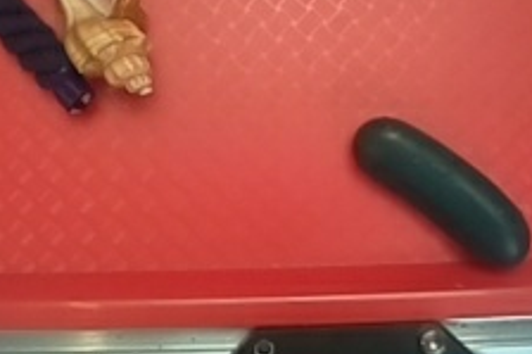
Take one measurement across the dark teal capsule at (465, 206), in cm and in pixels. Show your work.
True size ≈ 7.2 cm
Edge pixels: (364, 126), (526, 255)
Apparent size = √((526 - 364)² + (255 - 126)²) = 207 px
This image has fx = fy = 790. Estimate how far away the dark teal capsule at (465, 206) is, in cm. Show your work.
Depth = focal length × true size / apparent size = 790 × 7.2 / 207 = 27.5 cm
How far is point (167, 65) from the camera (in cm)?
28.9
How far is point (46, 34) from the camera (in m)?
0.28
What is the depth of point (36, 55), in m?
0.28
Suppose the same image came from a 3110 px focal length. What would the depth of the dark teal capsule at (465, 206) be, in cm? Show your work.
Depth = focal length × true size / apparent size = 3110 × 7.2 / 207 = 108.2 cm
